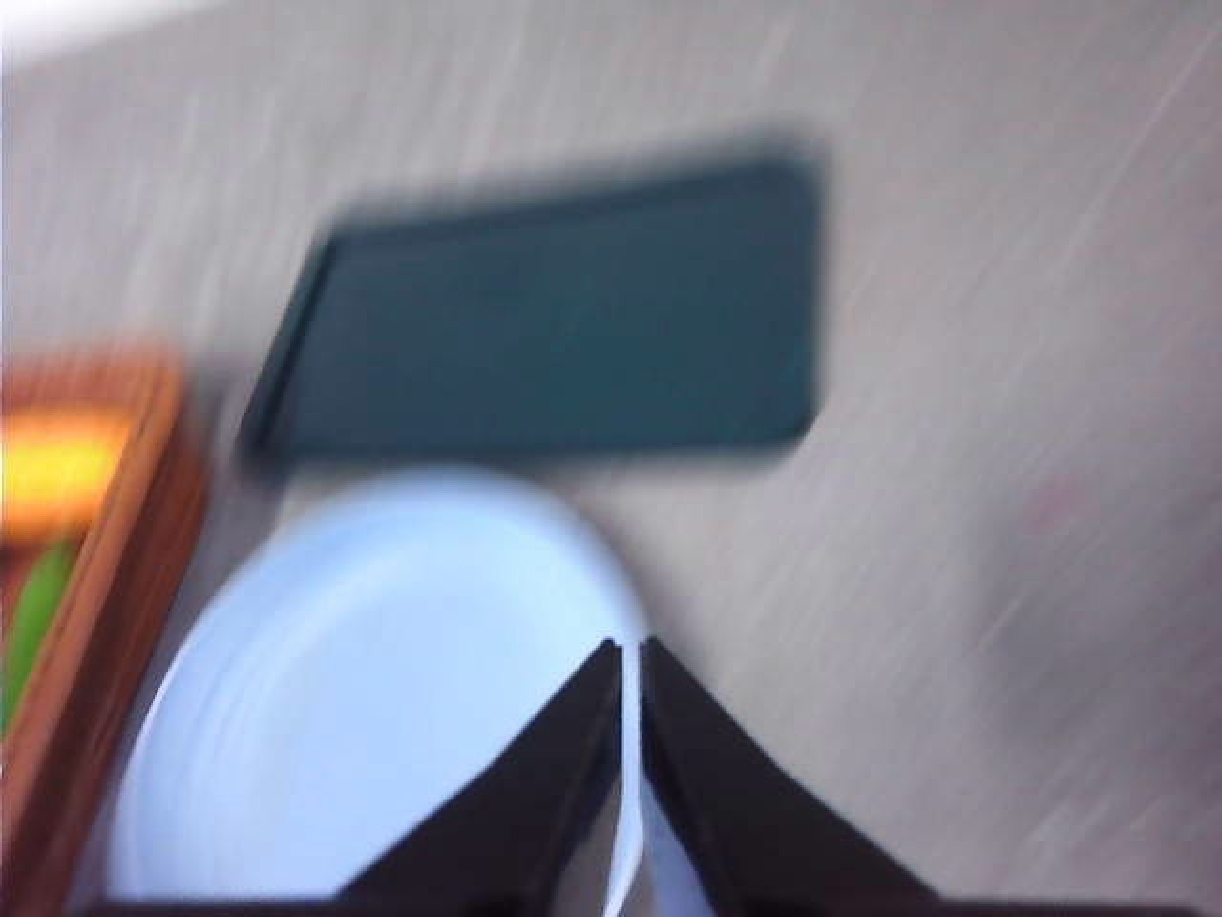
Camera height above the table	26.9 cm
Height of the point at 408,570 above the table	0.0 cm
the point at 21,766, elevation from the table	5.4 cm
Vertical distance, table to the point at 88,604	5.2 cm
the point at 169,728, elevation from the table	1.7 cm
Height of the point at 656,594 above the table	0.0 cm
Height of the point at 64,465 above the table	4.6 cm
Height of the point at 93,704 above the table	2.4 cm
